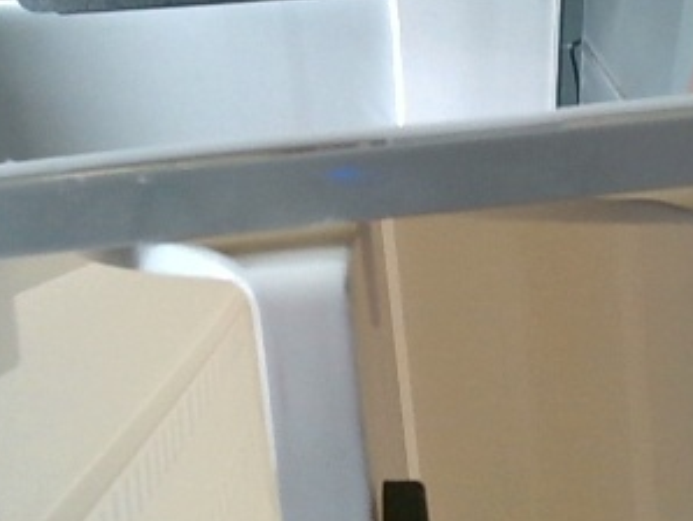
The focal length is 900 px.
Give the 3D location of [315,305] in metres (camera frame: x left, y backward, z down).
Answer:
(0.004, -0.122, 0.006)

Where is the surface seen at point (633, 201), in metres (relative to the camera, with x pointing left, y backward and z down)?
(-0.046, -0.140, -0.009)

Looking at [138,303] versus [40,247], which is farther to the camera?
[138,303]

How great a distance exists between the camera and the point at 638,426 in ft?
0.83

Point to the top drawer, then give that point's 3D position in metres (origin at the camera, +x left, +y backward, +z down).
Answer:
[324, 424], at (0.003, -0.122, 0.022)

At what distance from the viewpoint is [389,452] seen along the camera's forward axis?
157mm

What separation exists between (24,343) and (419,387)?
13.3cm

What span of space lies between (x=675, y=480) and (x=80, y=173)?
4.61 inches

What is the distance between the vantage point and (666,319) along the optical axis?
6.34 inches

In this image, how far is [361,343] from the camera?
125mm

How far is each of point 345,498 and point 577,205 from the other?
0.197 feet

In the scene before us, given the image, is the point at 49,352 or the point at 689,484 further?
the point at 49,352

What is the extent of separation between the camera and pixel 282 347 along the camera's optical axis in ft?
0.40

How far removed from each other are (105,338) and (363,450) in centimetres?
12.4

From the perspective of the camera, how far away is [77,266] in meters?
0.20

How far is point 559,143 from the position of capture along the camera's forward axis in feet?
0.42

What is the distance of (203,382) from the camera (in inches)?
12.11
